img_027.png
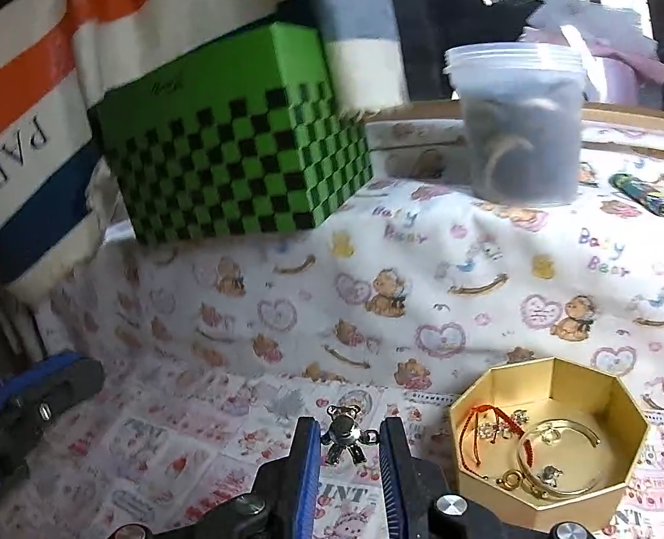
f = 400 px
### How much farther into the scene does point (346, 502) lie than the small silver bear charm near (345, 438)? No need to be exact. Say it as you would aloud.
Eighty-eight millimetres.

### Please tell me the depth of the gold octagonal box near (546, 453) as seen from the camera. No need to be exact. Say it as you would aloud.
Two hundred two millimetres.

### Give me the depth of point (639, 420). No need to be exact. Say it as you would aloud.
One hundred sixty-five millimetres.

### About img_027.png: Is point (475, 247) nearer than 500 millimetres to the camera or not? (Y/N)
Y.

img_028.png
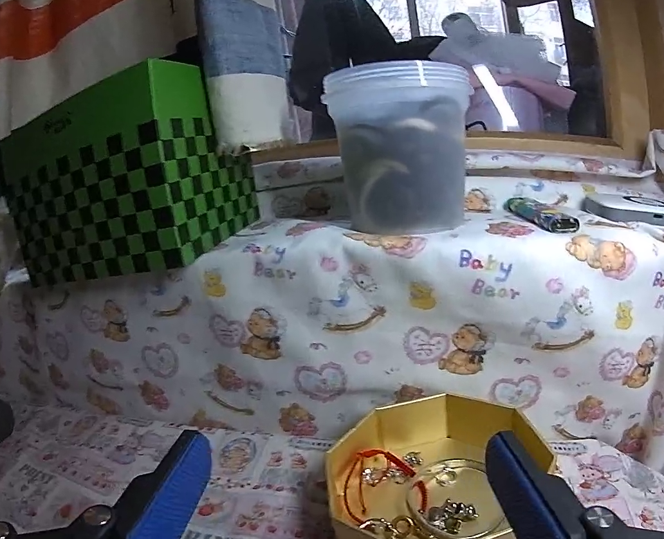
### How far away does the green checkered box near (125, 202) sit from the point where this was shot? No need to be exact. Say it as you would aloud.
Two hundred twenty millimetres.

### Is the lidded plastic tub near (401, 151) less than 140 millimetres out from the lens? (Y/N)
N.

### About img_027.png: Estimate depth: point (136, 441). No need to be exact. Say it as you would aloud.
Two hundred seventy-five millimetres.

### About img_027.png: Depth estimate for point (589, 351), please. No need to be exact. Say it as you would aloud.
Two hundred twenty-five millimetres.

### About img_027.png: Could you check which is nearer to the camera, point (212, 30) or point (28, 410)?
Point (28, 410).

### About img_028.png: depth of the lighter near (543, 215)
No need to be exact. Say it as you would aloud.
Two hundred twenty-two millimetres.

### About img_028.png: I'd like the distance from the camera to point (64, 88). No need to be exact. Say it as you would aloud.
Three hundred eight millimetres.

